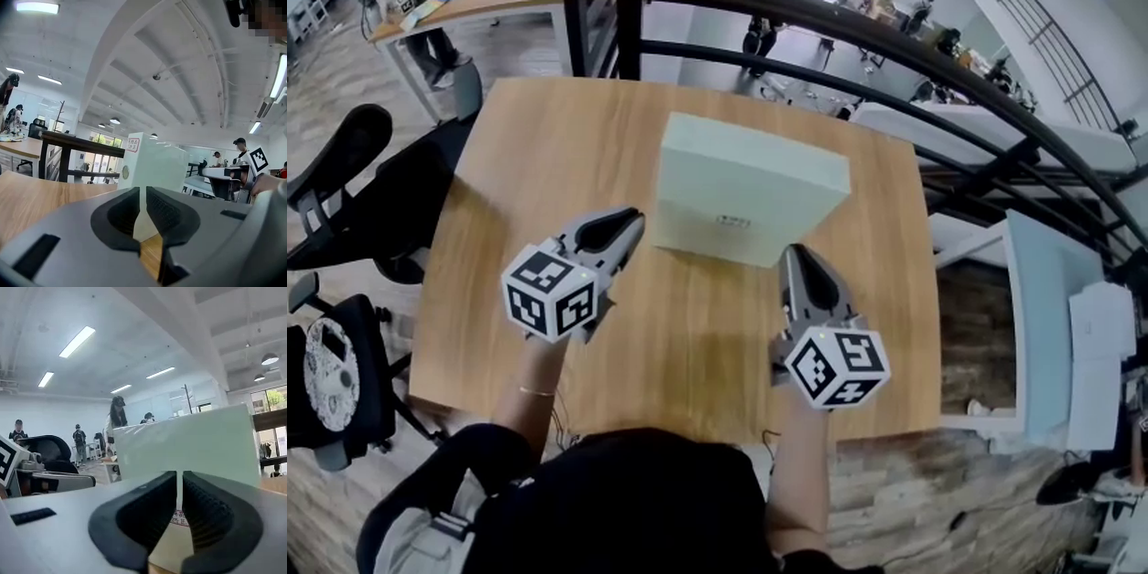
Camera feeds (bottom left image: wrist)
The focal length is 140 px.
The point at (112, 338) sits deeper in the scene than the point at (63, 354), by 0.96 m.
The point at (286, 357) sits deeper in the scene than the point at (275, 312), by 1.65 m.
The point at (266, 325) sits 2.43 m from the camera.
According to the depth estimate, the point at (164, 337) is 3.82 m from the camera.
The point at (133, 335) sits 3.65 m from the camera.
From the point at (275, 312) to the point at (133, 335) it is 4.55 m.
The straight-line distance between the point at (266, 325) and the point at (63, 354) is 5.88 m.
